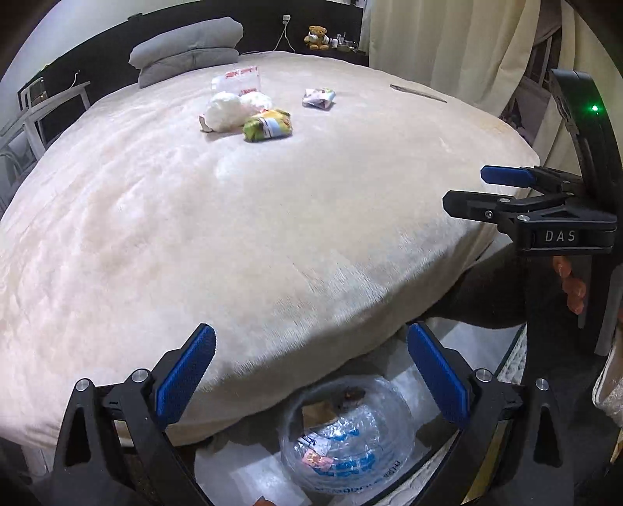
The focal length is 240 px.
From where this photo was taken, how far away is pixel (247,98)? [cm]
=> around 23.1 cm
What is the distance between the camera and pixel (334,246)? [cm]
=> around 16.5 cm
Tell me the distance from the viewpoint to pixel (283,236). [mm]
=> around 162 mm
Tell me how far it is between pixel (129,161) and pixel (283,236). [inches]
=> around 8.9 in
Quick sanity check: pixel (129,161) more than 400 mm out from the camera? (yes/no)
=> no
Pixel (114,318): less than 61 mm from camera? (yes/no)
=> no
